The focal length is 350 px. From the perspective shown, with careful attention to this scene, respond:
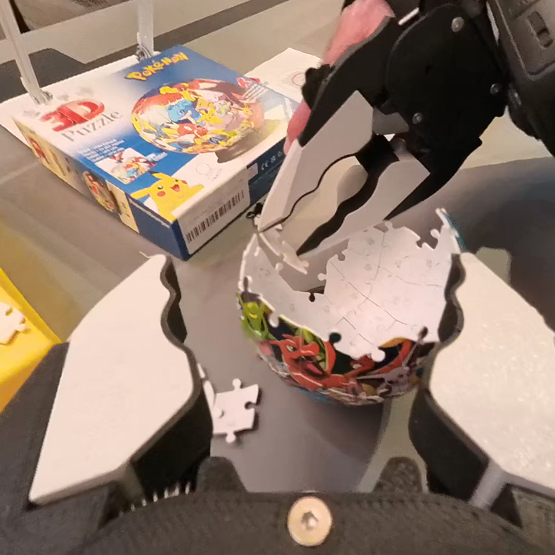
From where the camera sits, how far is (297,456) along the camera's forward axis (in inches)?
8.39

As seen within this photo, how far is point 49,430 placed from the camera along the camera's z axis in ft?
0.23

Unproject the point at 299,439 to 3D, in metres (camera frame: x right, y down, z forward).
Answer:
(0.016, 0.101, 0.219)

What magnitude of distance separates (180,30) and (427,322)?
58.7 cm

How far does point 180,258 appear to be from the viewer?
0.981 feet

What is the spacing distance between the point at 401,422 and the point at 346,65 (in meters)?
0.21

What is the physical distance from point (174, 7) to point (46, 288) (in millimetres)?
566

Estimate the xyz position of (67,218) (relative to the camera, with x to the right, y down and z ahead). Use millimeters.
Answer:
(-181, -51, 331)

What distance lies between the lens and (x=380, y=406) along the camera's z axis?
0.748 feet

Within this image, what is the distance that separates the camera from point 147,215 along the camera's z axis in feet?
0.92

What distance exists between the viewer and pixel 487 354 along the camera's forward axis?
75mm

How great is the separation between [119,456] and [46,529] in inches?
0.49

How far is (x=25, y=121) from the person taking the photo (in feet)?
1.06

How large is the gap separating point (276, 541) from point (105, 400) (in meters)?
0.04

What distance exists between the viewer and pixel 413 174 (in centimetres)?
20.5

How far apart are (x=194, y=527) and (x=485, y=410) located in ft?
0.18

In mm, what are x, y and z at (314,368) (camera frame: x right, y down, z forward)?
(17, 40, 155)

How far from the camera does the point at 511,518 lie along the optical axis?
0.165 ft
